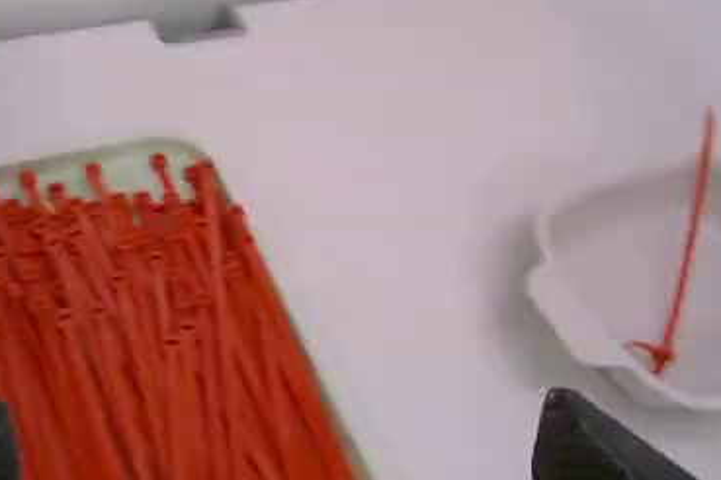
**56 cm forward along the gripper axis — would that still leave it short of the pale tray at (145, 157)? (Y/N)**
N

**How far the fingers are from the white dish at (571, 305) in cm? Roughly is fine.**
33 cm

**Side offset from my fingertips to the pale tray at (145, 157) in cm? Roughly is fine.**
left by 8 cm

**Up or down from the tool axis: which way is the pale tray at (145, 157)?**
down

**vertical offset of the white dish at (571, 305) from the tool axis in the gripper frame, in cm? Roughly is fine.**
down by 16 cm

